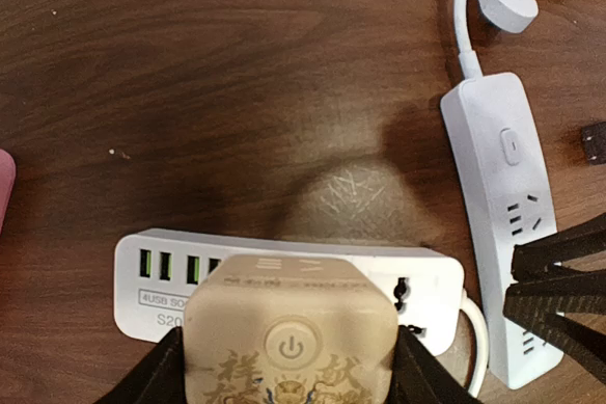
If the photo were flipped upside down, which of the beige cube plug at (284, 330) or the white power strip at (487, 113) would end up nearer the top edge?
the beige cube plug
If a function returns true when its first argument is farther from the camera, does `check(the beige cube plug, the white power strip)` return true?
no
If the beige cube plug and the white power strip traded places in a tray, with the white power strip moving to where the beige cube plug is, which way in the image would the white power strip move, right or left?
left
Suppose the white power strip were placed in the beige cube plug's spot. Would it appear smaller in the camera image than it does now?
no
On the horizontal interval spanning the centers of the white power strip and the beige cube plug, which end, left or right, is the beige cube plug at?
left
